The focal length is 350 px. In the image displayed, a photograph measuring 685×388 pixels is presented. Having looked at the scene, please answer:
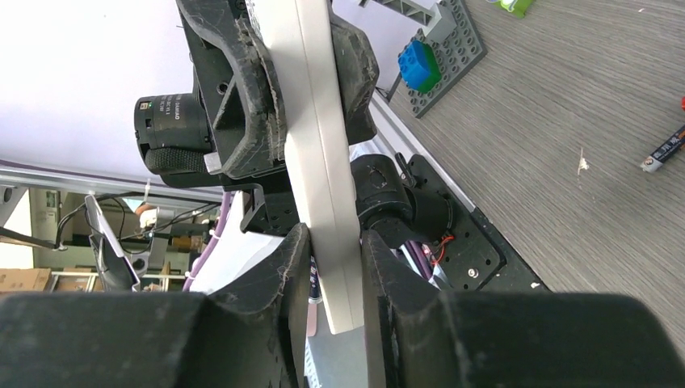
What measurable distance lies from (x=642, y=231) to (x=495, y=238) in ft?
0.41

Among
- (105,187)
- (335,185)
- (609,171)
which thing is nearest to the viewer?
(335,185)

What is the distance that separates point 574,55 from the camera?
1.047 feet

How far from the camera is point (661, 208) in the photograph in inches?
9.81

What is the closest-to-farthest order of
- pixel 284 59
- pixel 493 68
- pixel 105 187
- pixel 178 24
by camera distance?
1. pixel 284 59
2. pixel 493 68
3. pixel 178 24
4. pixel 105 187

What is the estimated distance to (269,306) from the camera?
64 mm

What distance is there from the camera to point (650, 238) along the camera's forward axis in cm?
25.2

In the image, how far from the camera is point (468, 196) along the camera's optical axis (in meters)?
0.41

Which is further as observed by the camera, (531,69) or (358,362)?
(358,362)

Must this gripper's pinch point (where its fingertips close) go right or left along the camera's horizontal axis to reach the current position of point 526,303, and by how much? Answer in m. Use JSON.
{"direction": "right", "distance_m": 0.021}

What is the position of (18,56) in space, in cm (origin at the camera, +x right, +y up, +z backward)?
(-43.4, 18.5, -46.1)

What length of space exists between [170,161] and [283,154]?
0.443ft

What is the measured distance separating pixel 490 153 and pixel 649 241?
0.17m

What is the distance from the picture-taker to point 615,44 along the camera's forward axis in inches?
11.44

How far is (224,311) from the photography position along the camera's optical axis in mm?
41

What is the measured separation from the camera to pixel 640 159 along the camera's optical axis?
0.867 feet

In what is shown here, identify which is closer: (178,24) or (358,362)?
(178,24)

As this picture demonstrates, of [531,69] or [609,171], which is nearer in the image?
[609,171]

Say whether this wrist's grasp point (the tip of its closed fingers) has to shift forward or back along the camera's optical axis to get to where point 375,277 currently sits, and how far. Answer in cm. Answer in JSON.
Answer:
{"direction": "back", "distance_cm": 5.9}

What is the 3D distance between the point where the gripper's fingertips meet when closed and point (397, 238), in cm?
22.5

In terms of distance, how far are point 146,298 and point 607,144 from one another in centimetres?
34.9

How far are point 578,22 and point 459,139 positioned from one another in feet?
0.53

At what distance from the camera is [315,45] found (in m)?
0.10

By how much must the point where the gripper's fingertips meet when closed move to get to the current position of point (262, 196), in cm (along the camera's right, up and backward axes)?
(-6.4, 1.6, -13.7)

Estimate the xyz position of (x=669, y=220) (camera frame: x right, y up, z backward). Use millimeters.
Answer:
(230, -18, -245)

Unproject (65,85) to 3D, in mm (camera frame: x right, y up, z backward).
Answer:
(-401, 158, -496)

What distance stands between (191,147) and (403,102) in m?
0.38
